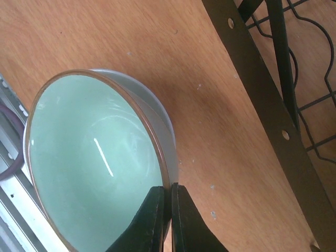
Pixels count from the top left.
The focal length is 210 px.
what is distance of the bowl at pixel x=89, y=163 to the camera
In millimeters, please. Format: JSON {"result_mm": 152}
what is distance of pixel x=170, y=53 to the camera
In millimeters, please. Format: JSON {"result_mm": 217}
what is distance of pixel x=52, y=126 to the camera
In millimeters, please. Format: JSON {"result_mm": 138}
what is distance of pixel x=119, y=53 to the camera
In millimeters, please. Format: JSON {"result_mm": 219}
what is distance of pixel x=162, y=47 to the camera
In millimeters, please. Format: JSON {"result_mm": 217}
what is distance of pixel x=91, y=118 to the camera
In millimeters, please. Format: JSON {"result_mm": 148}
